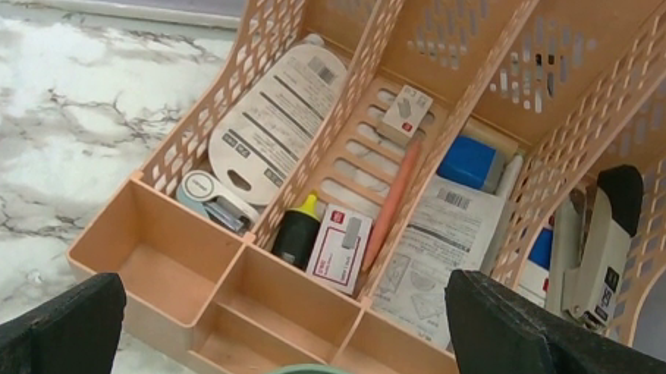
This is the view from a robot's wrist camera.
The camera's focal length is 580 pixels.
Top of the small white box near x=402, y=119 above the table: 0.020 metres.
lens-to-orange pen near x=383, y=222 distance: 0.456 metres.
